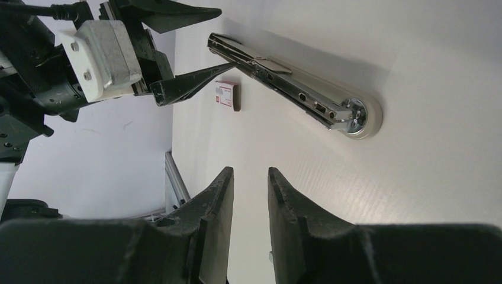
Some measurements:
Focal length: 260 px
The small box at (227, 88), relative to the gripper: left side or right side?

left

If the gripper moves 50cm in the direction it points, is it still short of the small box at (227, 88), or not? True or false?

false

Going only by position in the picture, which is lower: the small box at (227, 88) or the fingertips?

the fingertips

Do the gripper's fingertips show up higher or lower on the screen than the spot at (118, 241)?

higher

